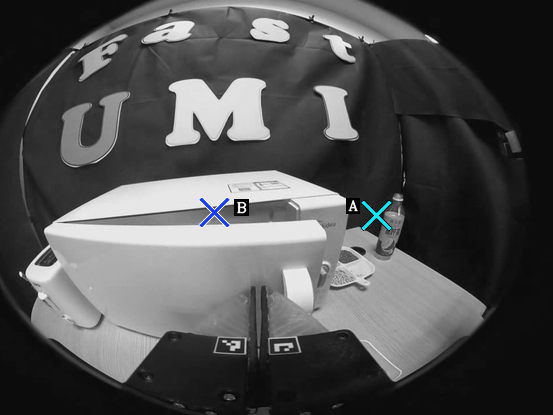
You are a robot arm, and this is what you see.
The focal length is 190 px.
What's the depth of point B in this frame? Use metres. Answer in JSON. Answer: {"value_m": 0.181}
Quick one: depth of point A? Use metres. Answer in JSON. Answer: {"value_m": 0.786}
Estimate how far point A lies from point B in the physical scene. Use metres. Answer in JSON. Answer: {"value_m": 0.811}
